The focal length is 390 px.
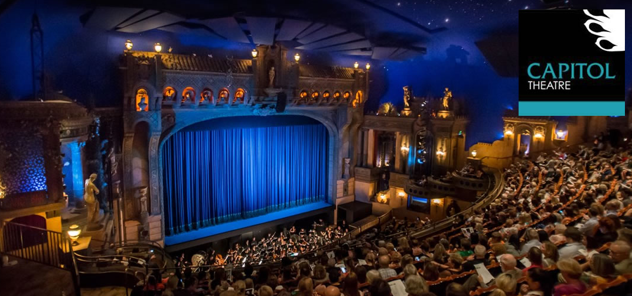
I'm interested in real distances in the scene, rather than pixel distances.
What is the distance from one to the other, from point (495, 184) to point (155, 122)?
1422cm

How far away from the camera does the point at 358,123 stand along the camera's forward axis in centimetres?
2284

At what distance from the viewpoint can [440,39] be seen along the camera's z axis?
62.2 ft

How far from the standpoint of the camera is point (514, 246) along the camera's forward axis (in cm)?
630

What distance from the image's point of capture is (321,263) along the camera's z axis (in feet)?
24.9

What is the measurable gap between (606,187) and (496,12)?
8.60 meters

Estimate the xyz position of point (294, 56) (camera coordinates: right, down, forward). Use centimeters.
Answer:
(-108, -458, 1973)

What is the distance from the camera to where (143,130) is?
51.2ft

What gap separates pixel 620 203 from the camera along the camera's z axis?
659 cm

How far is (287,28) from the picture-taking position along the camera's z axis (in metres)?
15.9

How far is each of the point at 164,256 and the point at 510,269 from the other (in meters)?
11.8

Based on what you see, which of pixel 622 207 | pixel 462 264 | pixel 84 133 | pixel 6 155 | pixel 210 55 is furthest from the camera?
pixel 210 55

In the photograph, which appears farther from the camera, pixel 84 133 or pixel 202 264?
pixel 202 264

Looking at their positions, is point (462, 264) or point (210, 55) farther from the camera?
point (210, 55)

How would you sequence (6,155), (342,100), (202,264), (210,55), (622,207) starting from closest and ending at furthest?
(622,207) → (6,155) → (202,264) → (210,55) → (342,100)

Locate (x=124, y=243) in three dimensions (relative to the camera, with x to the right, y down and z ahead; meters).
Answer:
(-7.04, 3.49, 14.46)

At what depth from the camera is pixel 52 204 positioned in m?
9.81

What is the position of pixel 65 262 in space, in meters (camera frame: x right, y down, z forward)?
(-5.61, 2.56, 8.79)

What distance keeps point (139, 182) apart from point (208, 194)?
403 cm

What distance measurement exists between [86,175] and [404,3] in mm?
12007

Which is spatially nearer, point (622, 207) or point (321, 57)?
point (622, 207)

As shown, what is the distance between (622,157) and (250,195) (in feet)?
50.9

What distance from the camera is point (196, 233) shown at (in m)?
18.2
